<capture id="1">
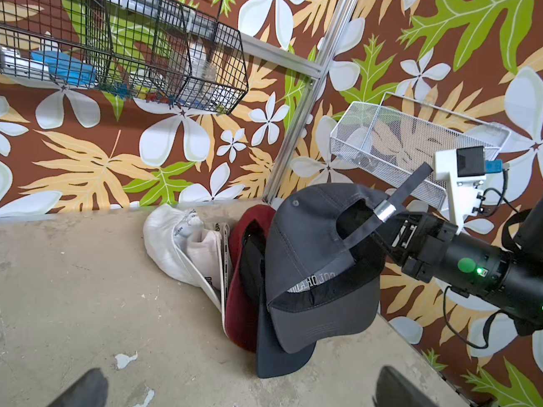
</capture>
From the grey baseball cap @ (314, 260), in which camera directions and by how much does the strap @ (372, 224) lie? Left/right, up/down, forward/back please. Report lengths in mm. 57 mm to the right; 42 mm up; 32 mm back
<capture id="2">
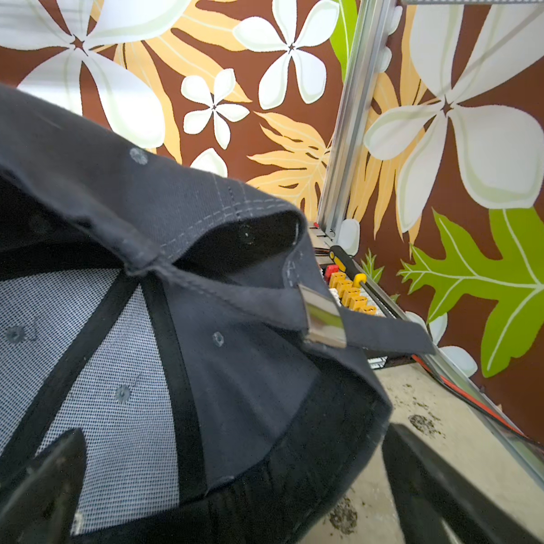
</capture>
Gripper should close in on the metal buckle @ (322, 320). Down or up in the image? up
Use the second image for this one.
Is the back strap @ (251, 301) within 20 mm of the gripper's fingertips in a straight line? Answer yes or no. no
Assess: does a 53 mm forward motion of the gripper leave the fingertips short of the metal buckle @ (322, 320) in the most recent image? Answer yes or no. no
